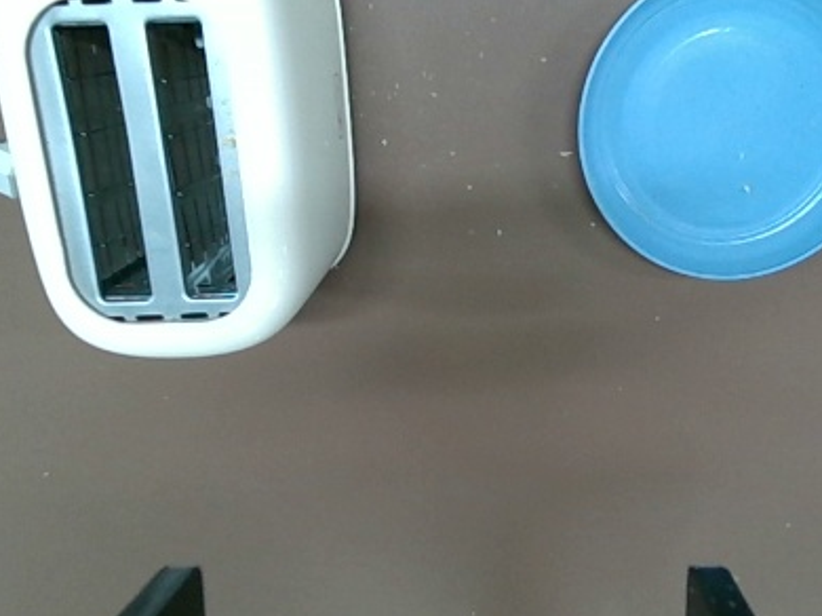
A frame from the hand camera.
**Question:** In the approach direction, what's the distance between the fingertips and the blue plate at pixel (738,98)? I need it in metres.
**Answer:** 0.370 m more.

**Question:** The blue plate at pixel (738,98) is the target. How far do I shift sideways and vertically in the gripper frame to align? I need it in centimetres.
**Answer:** Go 16.1 cm to the right and 14.3 cm up.

